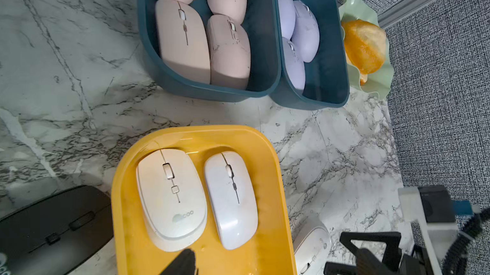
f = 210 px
Question: Determine whether the gripper fingers lie to the left or right of the black mouse at (19, 254) in image coordinates.
Answer: Right.

Question: i'm wondering: would 2 cm forward leave the fingertips short of the black mouse at (19, 254)? Answer yes or no.
Answer: Yes.

